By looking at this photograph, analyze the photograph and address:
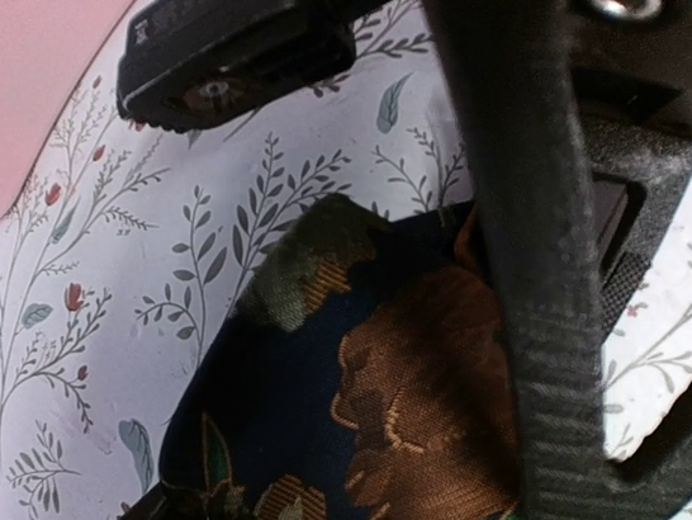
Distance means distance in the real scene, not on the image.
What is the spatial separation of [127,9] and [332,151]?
5.98 inches

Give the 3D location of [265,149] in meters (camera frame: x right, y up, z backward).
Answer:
(-0.027, 0.038, -0.143)

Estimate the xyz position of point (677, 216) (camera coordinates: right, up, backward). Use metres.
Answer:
(0.104, 0.014, -0.108)

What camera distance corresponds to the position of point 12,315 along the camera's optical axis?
0.512ft

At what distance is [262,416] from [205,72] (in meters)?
0.07

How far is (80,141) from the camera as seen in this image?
0.17 metres

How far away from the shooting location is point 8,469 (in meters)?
0.14

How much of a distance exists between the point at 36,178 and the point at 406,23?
0.593 feet

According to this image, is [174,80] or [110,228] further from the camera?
[110,228]

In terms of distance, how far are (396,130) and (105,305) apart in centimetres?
12.1

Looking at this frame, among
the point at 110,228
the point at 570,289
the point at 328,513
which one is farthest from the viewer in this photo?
the point at 110,228

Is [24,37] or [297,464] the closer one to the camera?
[297,464]

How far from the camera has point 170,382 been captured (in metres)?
0.13

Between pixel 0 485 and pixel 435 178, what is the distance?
0.23 metres

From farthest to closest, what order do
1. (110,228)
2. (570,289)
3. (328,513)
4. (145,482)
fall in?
(110,228) > (145,482) > (328,513) > (570,289)

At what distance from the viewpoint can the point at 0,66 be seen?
12.9 cm

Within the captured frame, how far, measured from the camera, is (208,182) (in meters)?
0.14

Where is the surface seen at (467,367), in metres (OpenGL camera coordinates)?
(0.021, -0.018, -0.071)

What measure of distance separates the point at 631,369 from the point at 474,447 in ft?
0.23

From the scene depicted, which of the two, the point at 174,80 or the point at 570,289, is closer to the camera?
the point at 570,289

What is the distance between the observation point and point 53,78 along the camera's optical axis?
6.25 inches

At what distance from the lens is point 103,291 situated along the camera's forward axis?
146 mm

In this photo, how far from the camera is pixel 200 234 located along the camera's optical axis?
0.14 metres
